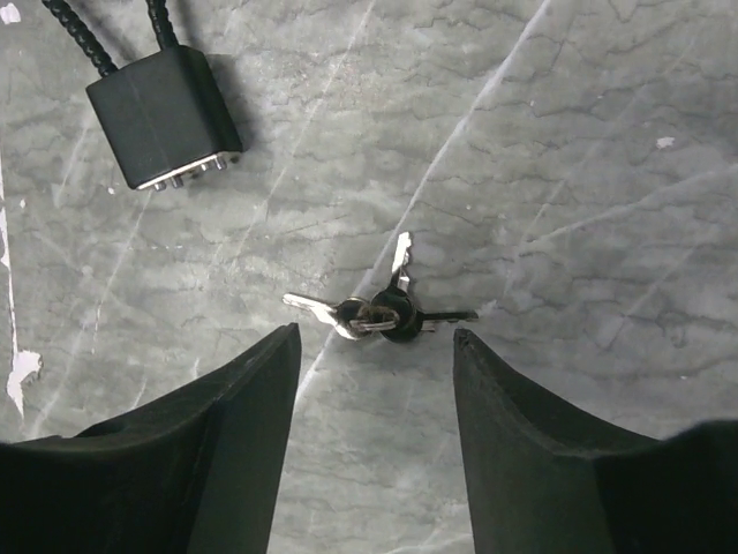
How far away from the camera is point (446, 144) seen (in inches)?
5.74

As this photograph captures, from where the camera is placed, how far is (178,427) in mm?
75

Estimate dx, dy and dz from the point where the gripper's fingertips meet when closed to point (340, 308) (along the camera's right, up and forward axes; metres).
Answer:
(-0.011, 0.007, 0.019)

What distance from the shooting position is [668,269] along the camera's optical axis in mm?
143

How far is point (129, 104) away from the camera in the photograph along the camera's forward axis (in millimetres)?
142

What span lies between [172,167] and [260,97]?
3.4cm

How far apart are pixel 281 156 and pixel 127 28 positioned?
0.06m

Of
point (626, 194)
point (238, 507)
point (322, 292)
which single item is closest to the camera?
point (238, 507)

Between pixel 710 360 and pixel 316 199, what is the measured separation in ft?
0.43

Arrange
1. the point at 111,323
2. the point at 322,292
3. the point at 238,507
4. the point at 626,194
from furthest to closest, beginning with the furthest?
the point at 111,323
the point at 322,292
the point at 626,194
the point at 238,507

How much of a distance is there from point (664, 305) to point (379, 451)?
0.353 ft

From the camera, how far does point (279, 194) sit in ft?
0.53

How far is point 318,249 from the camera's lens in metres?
0.16

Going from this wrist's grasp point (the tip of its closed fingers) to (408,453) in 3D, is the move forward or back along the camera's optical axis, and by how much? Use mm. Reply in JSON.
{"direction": "forward", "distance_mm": 31}

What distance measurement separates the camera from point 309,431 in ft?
0.61

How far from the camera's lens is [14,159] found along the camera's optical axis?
0.18 m

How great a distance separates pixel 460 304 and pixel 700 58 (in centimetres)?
9.4

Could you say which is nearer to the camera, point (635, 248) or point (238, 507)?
point (238, 507)

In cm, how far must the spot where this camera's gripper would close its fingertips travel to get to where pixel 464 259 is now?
3.7

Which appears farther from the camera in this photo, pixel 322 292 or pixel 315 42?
pixel 322 292

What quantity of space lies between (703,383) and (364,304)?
110 mm

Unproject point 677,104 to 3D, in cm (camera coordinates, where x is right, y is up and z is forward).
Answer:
(8.3, 4.7, 13.0)

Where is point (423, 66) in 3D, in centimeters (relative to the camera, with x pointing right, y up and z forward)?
(1.6, 6.0, 14.1)

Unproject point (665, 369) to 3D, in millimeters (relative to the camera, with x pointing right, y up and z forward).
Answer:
(93, -29, 152)

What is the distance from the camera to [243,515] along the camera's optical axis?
0.10 meters

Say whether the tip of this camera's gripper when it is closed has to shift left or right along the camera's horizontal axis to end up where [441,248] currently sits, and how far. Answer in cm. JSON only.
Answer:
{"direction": "right", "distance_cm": 2.1}

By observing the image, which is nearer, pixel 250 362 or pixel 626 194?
pixel 250 362
